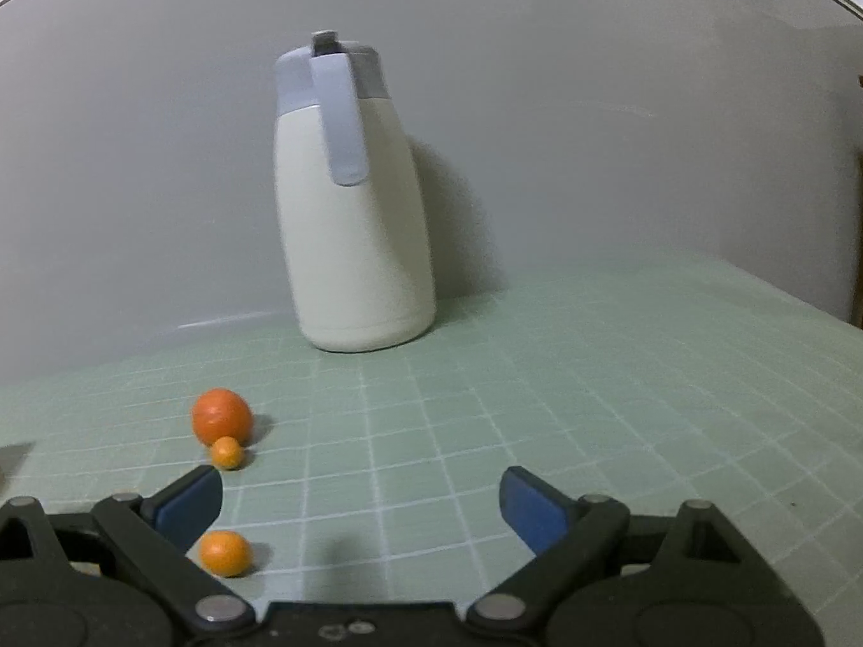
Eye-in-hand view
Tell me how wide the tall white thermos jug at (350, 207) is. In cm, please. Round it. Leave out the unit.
12
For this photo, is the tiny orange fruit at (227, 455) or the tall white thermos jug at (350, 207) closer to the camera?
tiny orange fruit
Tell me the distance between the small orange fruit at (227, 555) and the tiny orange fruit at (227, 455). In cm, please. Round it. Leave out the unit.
9
